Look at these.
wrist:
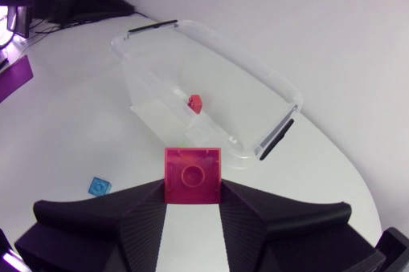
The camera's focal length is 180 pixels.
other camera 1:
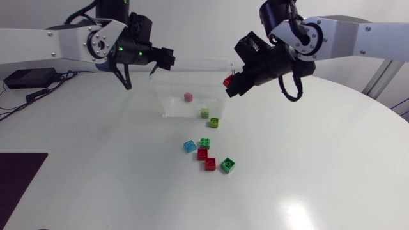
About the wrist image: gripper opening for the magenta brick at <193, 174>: 3.2 cm
